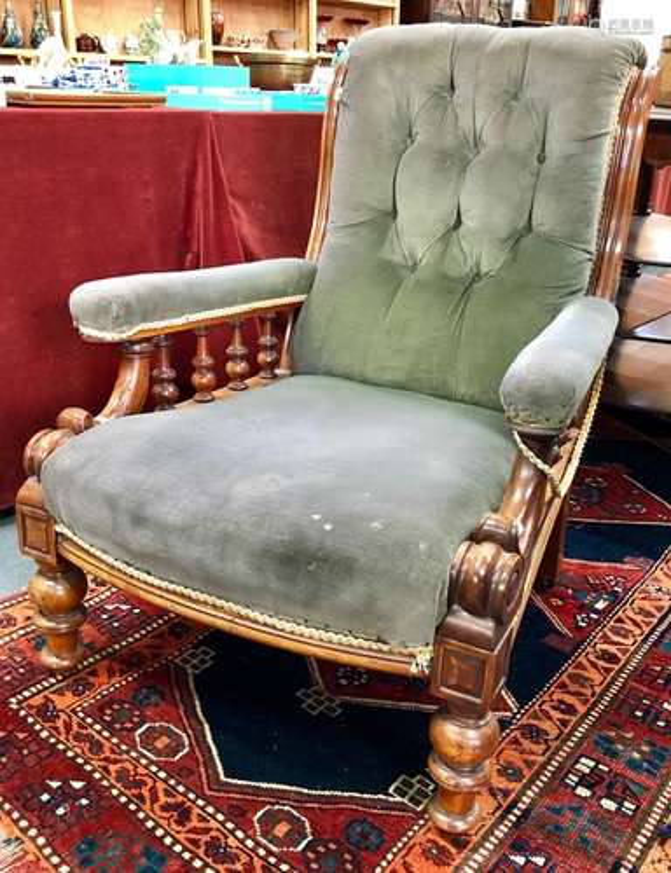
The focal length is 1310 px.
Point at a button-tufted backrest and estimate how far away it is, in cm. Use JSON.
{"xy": [462, 203], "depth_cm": 230.3}
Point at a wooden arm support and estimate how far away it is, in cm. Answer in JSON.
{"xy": [481, 643], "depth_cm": 169.4}
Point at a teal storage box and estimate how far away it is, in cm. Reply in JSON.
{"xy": [184, 75], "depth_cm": 300.6}
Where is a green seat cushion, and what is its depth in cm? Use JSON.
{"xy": [294, 498], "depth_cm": 174.7}
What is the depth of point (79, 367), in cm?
272.9
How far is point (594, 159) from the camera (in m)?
2.17
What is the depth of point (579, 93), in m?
2.17
